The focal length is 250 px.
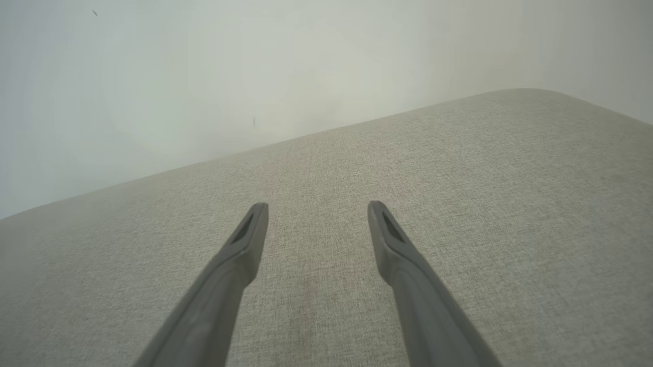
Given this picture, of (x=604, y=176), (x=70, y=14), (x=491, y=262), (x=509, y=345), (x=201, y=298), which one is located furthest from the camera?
(x=70, y=14)

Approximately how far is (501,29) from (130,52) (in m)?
0.677

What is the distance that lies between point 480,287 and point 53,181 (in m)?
0.871

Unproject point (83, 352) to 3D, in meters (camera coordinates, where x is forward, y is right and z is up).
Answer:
(0.150, -0.159, -0.096)

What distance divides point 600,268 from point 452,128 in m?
0.194

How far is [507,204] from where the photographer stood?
17.5cm

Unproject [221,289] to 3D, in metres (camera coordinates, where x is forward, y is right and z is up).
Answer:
(0.070, -0.031, -0.024)

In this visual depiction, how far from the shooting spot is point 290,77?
0.474m

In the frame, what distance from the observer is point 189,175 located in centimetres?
33.4

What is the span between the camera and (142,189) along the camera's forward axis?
0.329 m

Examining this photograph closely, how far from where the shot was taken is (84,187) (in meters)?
0.579

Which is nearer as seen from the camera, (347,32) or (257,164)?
(257,164)

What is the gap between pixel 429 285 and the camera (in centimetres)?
7.0

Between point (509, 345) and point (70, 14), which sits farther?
point (70, 14)

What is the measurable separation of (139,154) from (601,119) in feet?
2.525

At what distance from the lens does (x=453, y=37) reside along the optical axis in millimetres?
446

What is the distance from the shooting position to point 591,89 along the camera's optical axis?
499 millimetres

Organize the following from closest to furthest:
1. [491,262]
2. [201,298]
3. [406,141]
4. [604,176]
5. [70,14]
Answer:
[201,298]
[491,262]
[604,176]
[406,141]
[70,14]

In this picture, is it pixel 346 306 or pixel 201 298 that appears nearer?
pixel 201 298

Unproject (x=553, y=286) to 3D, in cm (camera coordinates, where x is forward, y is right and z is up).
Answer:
(12.8, 11.8, -4.3)

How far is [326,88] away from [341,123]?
0.250 feet

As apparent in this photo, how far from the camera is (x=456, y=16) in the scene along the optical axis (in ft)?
1.399

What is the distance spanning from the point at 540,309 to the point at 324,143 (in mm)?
263
